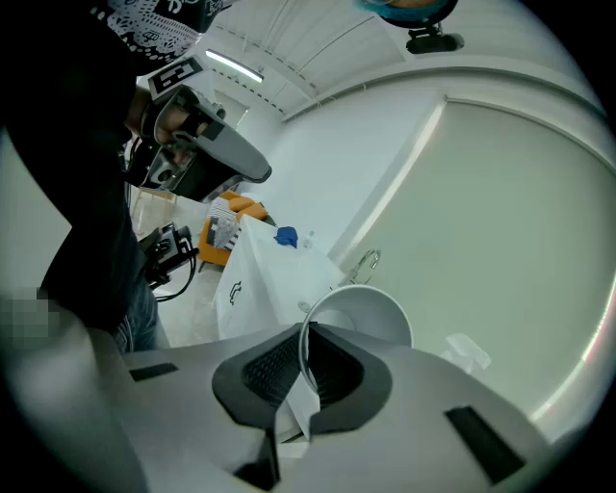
Q1. how far is pixel x=379, y=153 from pixel x=289, y=308 in real life
A: 1.858 m
B: 1.102 m
A1. B

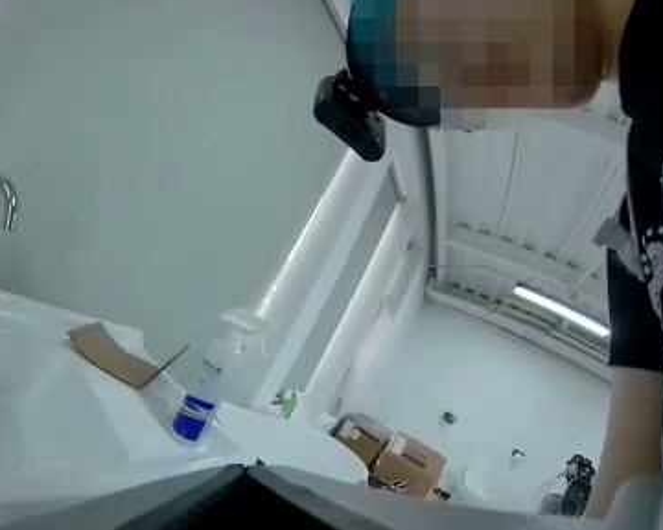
Q2. how far is pixel x=383, y=332 from pixel x=234, y=201 in real life
A: 1.562 m
B: 2.598 m
A2. B

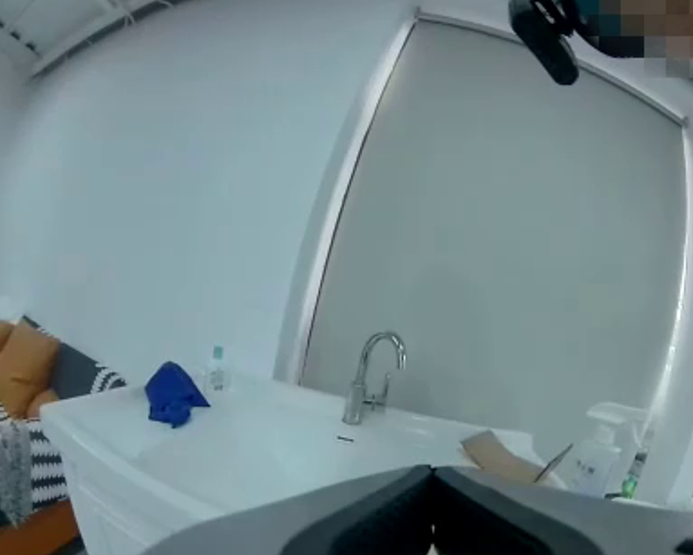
Q3. how far is pixel x=612, y=197 from pixel x=257, y=196 in real life
A: 2.735 m
B: 1.368 m
C: 5.470 m
A3. B

